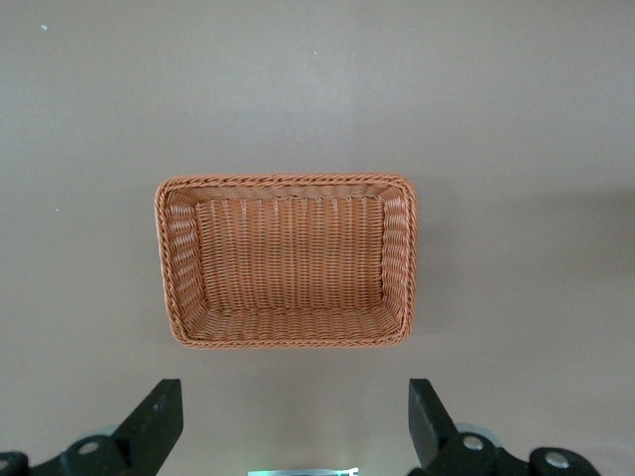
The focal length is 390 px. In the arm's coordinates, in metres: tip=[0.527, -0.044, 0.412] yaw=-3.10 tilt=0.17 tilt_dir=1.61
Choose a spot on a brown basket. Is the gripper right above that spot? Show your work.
Brown basket: pixel (276, 260)
Spot straight below the gripper: (313, 213)
Error right in the picture ≈ -0.058 m
Error up in the picture ≈ -0.070 m
Picture right, in the arm's axes = (cos(yaw), sin(yaw)) = (cos(-3.10), sin(-3.10)) = (-0.999, -0.042)
Picture up, in the arm's axes = (-sin(yaw), cos(yaw)) = (0.042, -0.999)
Move = error right × picture right + error up × picture up = -0.058 × (-0.999, -0.042) + (-0.070) × (0.042, -0.999) = (0.055, 0.072) m
Target = tip + move = (0.527, -0.044) + (0.055, 0.072) = (0.582, 0.028) m
Distance to move = √(0.055² + 0.072²) = 0.091 m
Lined up (within 0.02 m)? 0.091 ≥ 0.02, so no
